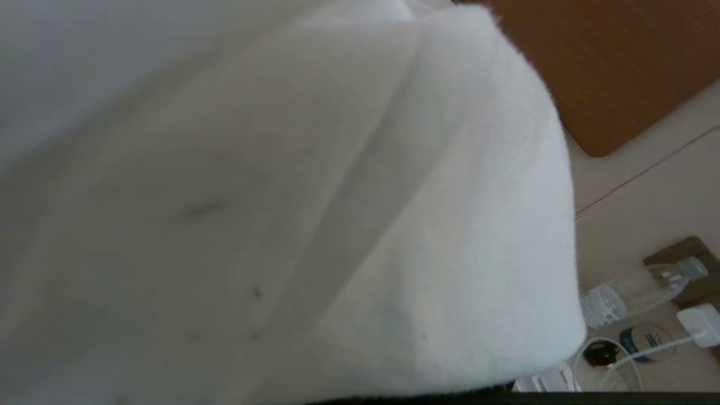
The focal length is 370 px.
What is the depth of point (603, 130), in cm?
73.8
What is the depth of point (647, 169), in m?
0.710
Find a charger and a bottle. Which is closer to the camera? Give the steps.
Charger: at (697, 323), depth ≈ 62.8 cm
Bottle: at (642, 290), depth ≈ 70.7 cm
Compare the depths: 62.8 < 70.7
Closer to the camera: charger
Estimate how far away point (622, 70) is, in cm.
69.1
